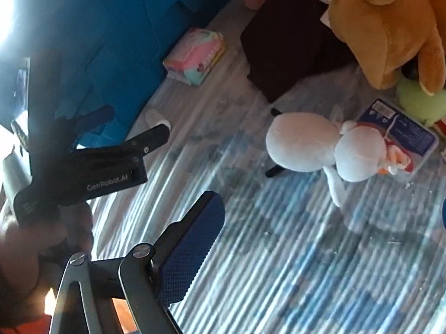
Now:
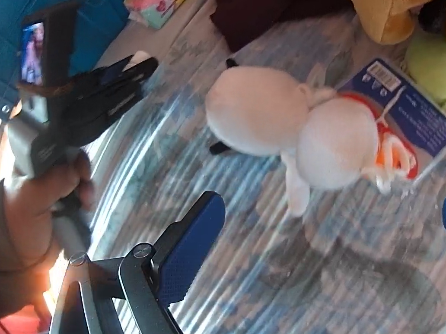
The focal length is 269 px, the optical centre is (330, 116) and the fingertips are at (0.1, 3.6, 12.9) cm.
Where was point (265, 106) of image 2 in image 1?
[311, 137]
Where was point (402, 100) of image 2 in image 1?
[397, 123]
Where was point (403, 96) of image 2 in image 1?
[398, 120]
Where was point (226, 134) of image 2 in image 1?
[283, 162]
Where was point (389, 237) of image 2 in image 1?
[401, 215]
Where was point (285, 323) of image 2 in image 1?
[336, 291]
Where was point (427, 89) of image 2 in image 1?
[413, 114]
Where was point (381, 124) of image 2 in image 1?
[386, 140]
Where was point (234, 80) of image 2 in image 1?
[285, 124]
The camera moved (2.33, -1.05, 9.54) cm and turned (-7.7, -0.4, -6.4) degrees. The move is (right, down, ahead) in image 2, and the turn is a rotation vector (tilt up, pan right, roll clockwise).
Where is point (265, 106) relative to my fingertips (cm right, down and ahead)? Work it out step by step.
Match in image 1: (311, 137)
Lens distortion: small
Corrected for the turn = (311, 137) rotated by (7.7, 0.4, 6.4) degrees = (313, 99)
Shift in x = 313 − 265 = 48 px
Pixels from centre = 313 − 330 = -17 px
Depth = (focal length × move right − pixels from centre × move ahead) ÷ shift = (269 × 2.33 − (-17) × 9.54) ÷ 48 = (626.77 − (-162.18)) ÷ 48 = 788.95 ÷ 48 = 16.4 cm
Right of the camera = (x − centre x) × depth ÷ focal length = (265 − 330) × 16.4 ÷ 269 = -4.0 cm
Down from the camera = (y − centre y) × depth ÷ focal length = (106 − 116) × 16.4 ÷ 269 = -0.6 cm
From the fingertips = (right, down, depth) − fingertips = (-4.0, -0.6, 16.4) − (0.1, 3.6, 12.9) = (-4.1, -4.2, 3.5) cm
Between the fingers? no
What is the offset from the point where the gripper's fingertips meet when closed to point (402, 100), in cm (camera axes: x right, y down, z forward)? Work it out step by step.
Match in image 1: (397, 123)
Lens distortion: small
Corrected for the turn = (397, 123) rotated by (7.7, 0.4, 6.4) degrees = (400, 94)
Shift in y = 94 − 100 = -6 px, too small to triangulate
Depth by eye ≈ 17.8 cm
Right of the camera = (x − centre x) × depth ÷ focal length = (402 − 330) × 17.8 ÷ 269 = 4.8 cm
Down from the camera = (y − centre y) × depth ÷ focal length = (100 − 116) × 17.8 ÷ 269 = -1.1 cm
From the fingertips = (right, down, depth) − fingertips = (4.8, -1.1, 17.8) − (0.1, 3.6, 12.9) = (4.7, -4.7, 4.9) cm
Between the fingers? no
